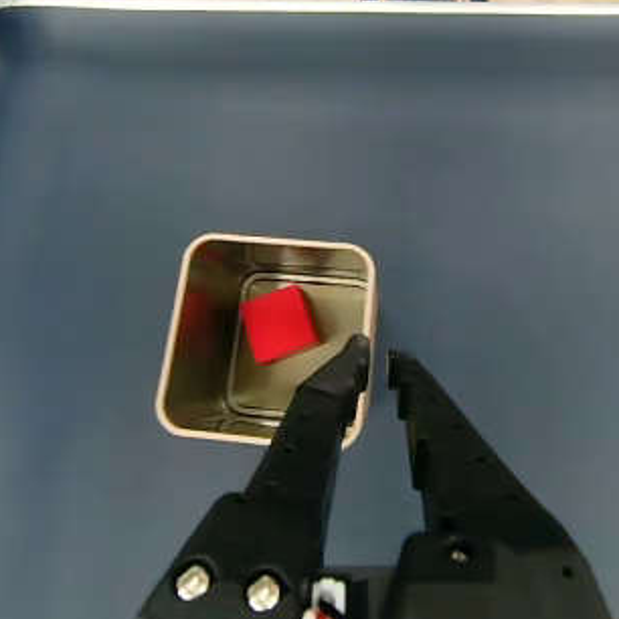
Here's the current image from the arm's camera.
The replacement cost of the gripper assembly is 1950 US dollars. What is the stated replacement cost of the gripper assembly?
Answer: 1950 US dollars
Judging by the image, how wide do you think the red cube at pixel (278, 322) is (millimetres)?
Answer: 35 mm
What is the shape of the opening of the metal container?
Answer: The opening of the container is roughly square with rounded corners.
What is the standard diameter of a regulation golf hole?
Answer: A regulation golf hole is 4.25 inches, or about 108 millimetres, in diameter.
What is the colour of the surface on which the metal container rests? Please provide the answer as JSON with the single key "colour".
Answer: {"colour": "blue"}
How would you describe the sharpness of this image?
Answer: Slightly soft and blurry
At what distance from the camera does the red cube at pixel (278, 322) appear (millimetres)?
Answer: 255 mm
